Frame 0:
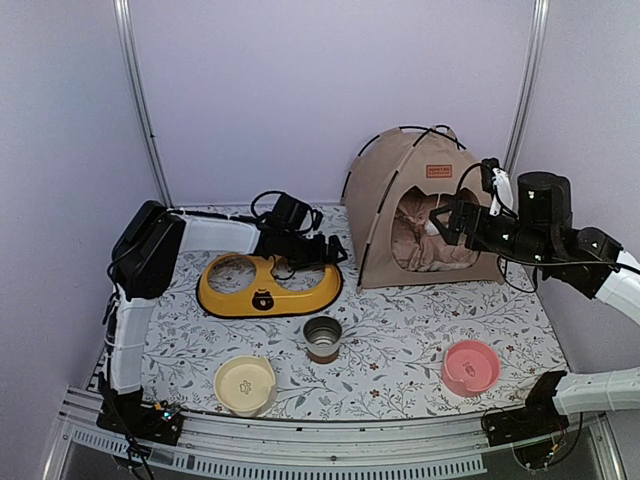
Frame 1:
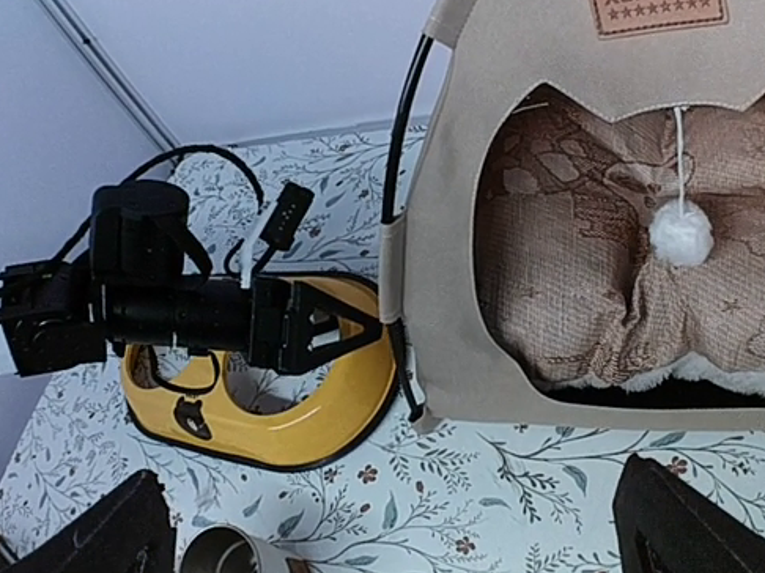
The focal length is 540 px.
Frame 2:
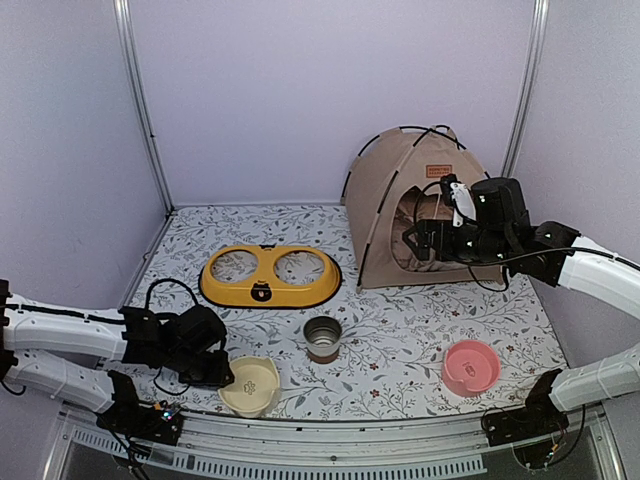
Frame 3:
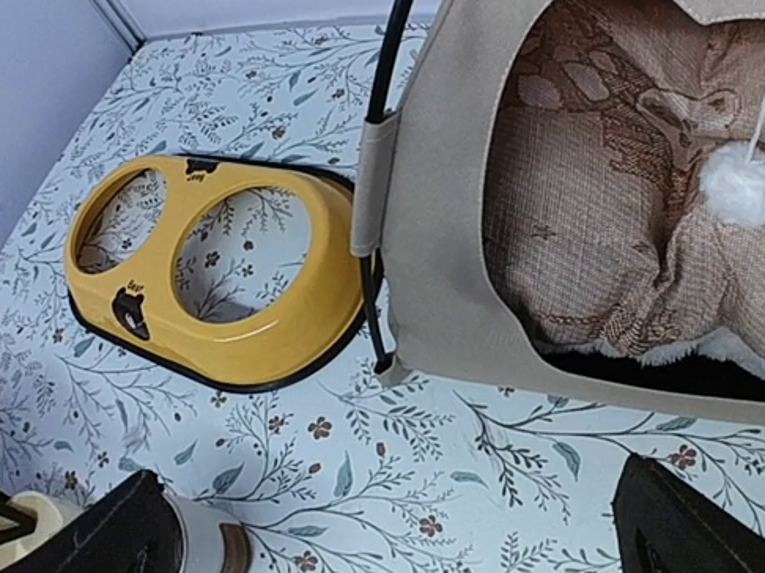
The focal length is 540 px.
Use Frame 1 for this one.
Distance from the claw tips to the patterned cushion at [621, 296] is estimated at 27 cm.
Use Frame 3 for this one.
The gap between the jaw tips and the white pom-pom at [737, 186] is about 21 cm.
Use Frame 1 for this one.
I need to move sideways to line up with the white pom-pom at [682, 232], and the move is 17 cm right.
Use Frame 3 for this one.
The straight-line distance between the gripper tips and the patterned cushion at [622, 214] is 21 cm.
